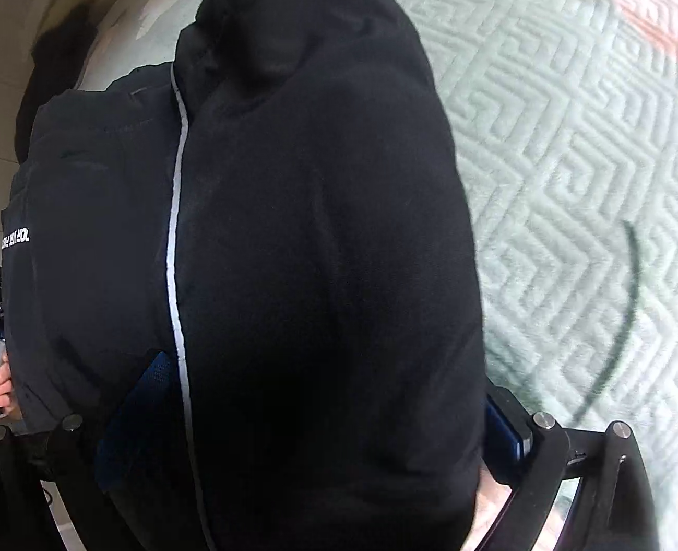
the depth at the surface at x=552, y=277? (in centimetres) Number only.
11.3

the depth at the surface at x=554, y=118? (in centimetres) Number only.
11.9

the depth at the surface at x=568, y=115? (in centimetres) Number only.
11.5

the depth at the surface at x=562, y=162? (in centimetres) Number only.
11.8

